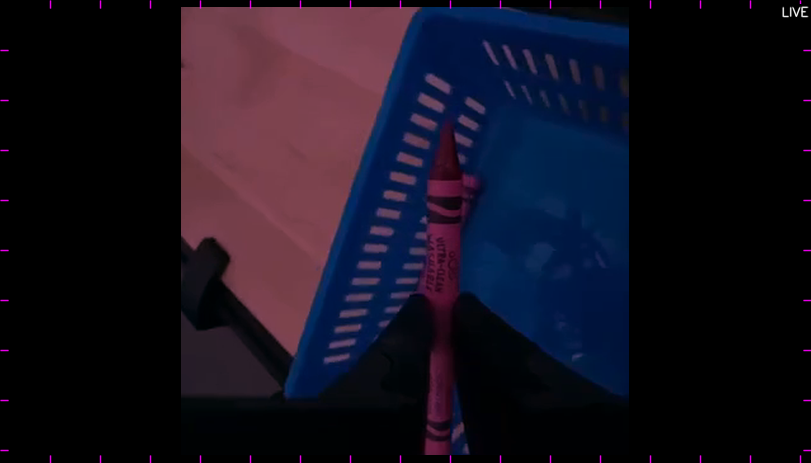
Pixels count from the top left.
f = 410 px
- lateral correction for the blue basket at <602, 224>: Right by 62 mm
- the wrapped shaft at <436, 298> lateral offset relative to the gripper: Left by 3 mm
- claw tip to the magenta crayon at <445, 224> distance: 27 mm
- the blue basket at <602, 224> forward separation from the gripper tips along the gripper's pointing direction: 46 mm
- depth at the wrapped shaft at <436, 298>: 96 mm
